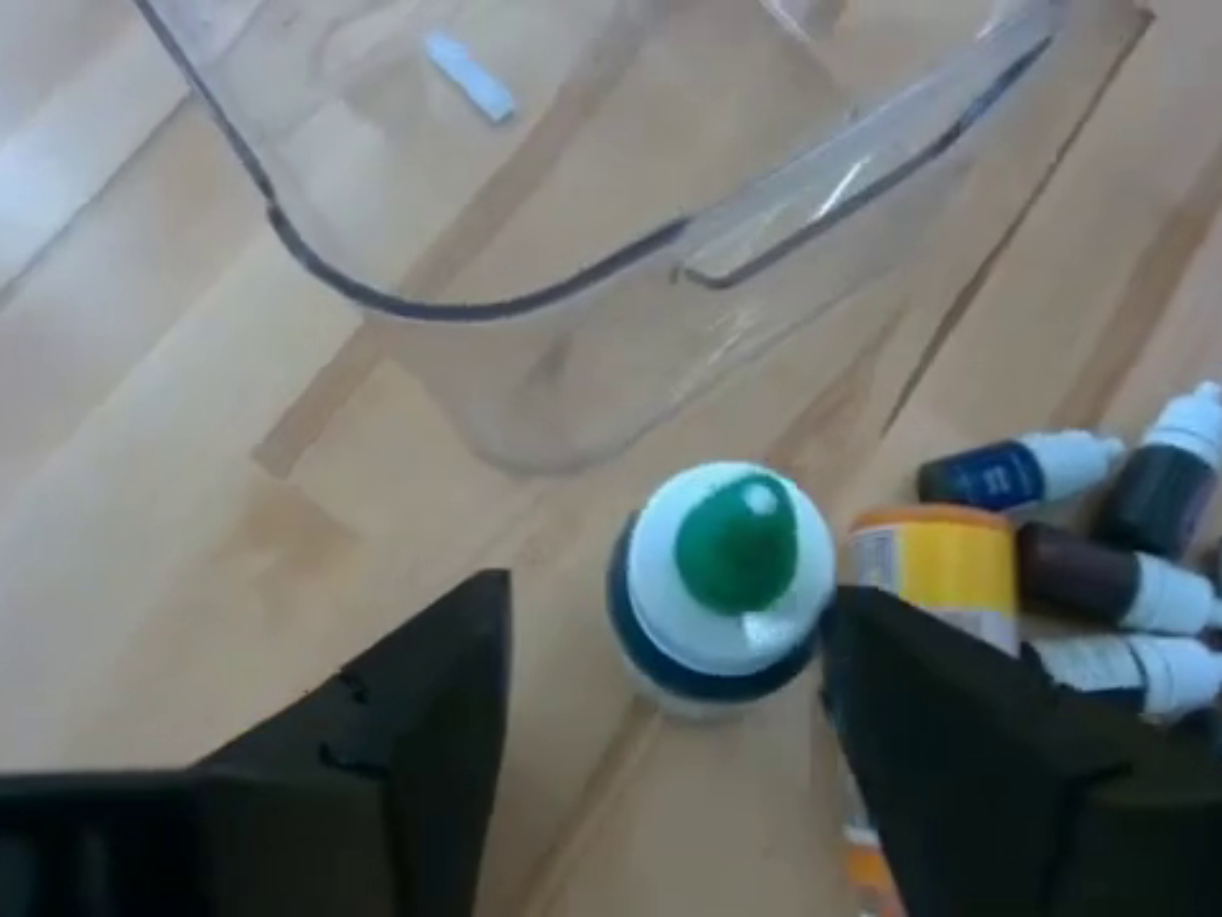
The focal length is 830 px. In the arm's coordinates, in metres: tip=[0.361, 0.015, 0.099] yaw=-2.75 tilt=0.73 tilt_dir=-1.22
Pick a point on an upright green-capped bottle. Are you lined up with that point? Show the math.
Upright green-capped bottle: at (721, 574)
Where the gripper would land if it went straight down: (674, 613)
Error right in the image: about 0.006 m
Error up in the image: about 0.004 m
Image right, in the arm's axes = (cos(yaw), sin(yaw)) = (cos(-2.75), sin(-2.75)) = (-0.924, -0.382)
Image up, in the arm's axes = (-sin(yaw), cos(yaw)) = (0.382, -0.924)
Move = error right * image right + error up * image up = 0.006 * (-0.924, -0.382) + 0.004 * (0.382, -0.924) = (-0.004, -0.006) m
New position = tip + move = (0.361, 0.015) + (-0.004, -0.006) = (0.357, 0.009) m
Distance to move = sqrt((-0.004)^2 + (-0.006)^2) = 0.007 m
Lined up (within 0.02 m)? 0.007 < 0.02, so yes
